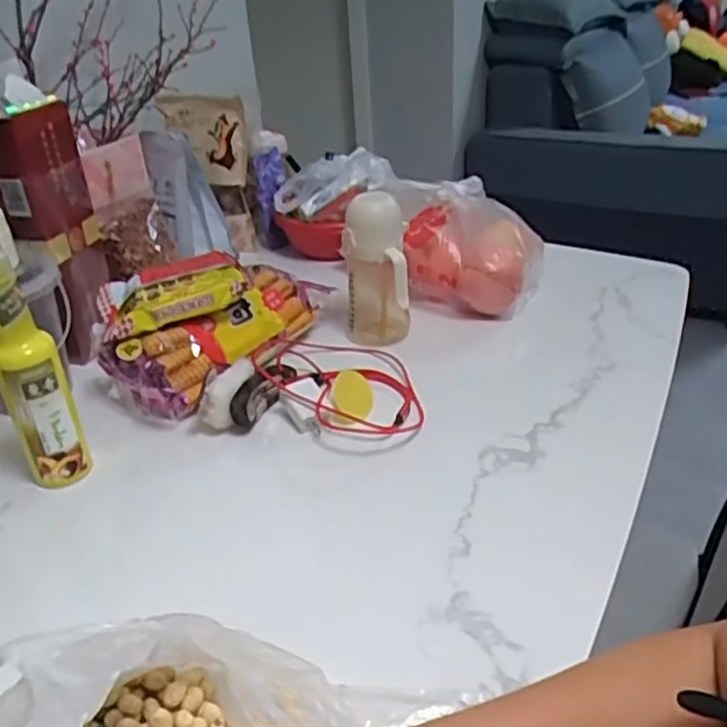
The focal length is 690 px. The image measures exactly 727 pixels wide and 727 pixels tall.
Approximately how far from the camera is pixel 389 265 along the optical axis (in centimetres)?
77.6

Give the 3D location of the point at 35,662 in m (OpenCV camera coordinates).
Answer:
(-0.166, 0.151, 0.346)

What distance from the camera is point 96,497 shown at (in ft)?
2.021

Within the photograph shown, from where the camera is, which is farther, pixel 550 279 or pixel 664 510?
pixel 664 510

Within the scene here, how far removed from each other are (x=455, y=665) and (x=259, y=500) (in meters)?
0.229

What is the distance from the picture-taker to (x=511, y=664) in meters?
0.450

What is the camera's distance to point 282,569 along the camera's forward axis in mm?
604

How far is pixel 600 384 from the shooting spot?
71.4cm

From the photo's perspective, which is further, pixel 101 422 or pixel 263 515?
pixel 101 422

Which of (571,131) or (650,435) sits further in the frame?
(571,131)

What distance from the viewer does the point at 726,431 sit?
1741 millimetres

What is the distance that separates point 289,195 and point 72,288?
0.349 m

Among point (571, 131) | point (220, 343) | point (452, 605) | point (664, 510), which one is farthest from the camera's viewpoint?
point (571, 131)

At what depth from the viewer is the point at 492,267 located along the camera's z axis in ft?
2.654

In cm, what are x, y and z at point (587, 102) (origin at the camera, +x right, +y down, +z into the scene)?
(77.0, -89.5, 235.4)

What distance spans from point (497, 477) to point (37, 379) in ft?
1.320

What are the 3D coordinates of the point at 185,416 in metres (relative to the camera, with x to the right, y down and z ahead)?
(-0.181, 0.054, 0.697)

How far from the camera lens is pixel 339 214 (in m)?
0.972

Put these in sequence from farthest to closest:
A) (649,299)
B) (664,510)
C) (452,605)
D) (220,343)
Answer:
(664,510)
(649,299)
(220,343)
(452,605)

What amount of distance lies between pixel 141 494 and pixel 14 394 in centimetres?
13.6

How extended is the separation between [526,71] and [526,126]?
17.6cm

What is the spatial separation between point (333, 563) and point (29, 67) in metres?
0.671

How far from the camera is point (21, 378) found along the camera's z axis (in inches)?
22.37
